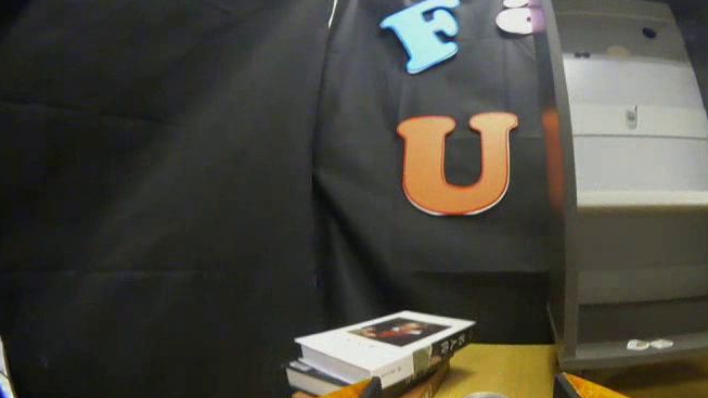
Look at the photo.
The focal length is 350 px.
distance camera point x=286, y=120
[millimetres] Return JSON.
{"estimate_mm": 895}

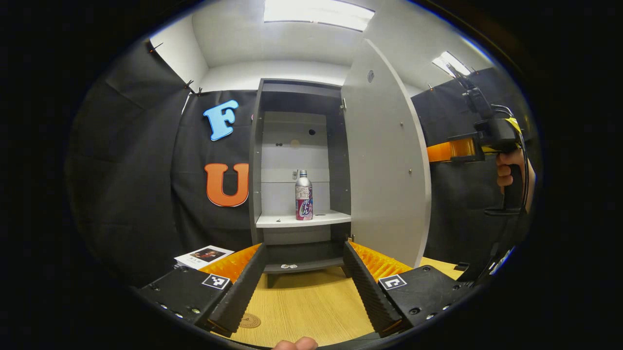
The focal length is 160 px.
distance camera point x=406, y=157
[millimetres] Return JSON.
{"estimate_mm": 266}

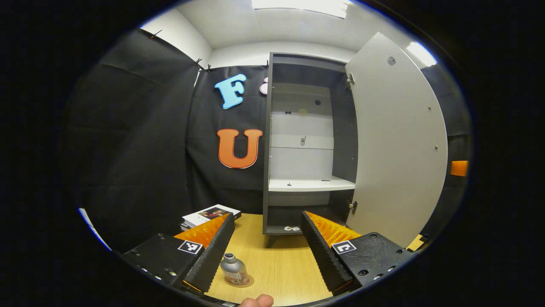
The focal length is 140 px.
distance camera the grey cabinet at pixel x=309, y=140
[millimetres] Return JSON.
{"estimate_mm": 677}

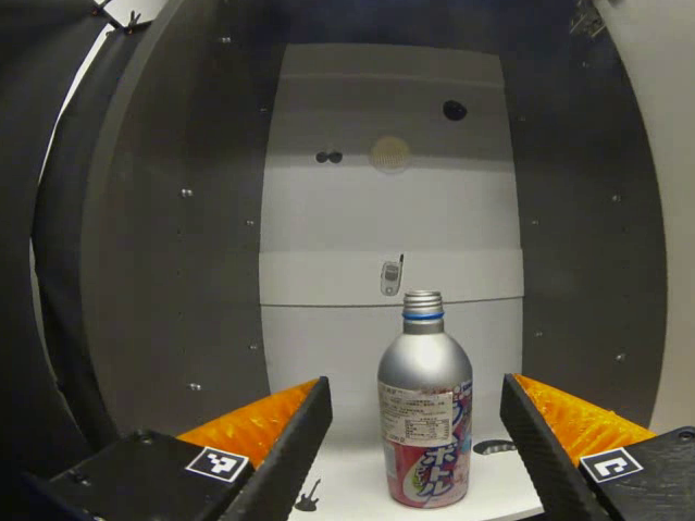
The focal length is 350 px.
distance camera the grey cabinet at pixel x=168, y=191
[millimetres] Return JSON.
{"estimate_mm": 203}

